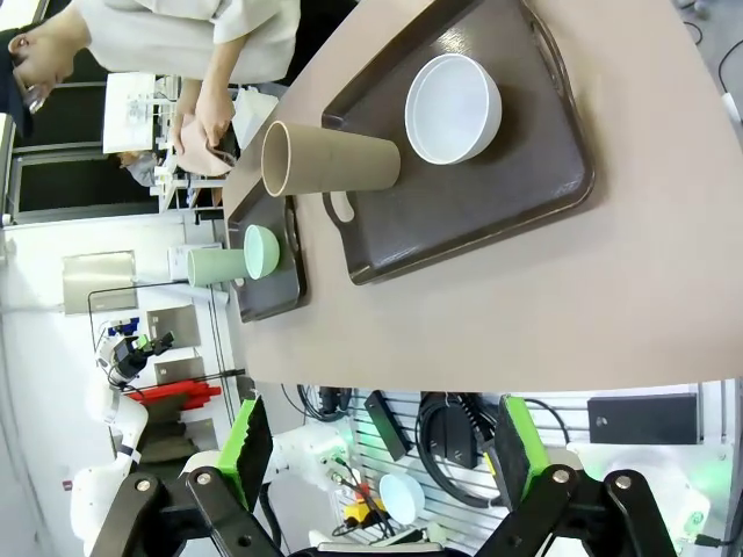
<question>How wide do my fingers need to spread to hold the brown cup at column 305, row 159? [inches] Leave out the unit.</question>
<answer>2.8</answer>
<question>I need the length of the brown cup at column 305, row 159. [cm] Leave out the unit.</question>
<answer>17.4</answer>
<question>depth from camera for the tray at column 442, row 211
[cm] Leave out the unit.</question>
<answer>48.3</answer>
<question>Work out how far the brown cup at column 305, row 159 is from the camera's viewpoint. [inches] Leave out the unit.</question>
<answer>17.2</answer>
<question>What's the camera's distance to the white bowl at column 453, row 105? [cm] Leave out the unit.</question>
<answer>42.7</answer>
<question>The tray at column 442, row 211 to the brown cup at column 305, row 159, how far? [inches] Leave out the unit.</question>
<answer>6.6</answer>
